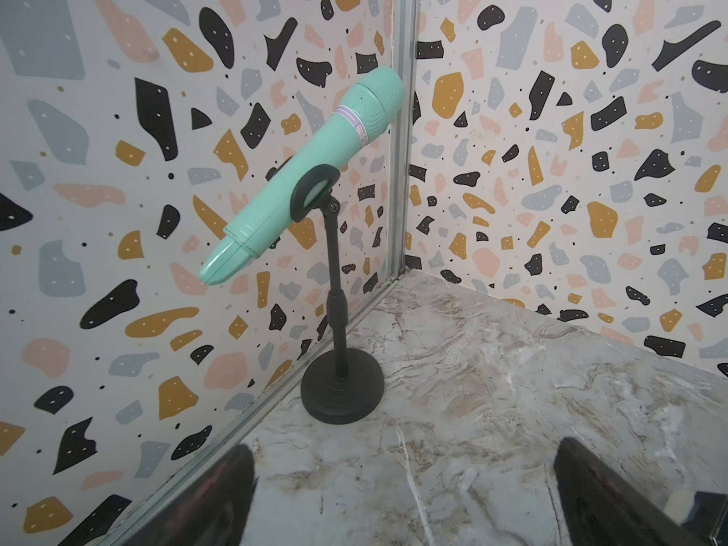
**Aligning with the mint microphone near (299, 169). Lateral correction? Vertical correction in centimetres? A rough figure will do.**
left: 8, up: 5

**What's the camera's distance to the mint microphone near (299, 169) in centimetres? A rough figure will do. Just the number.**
24

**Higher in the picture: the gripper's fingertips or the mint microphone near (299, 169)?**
the mint microphone near (299, 169)

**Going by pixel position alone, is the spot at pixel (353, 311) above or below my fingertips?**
above

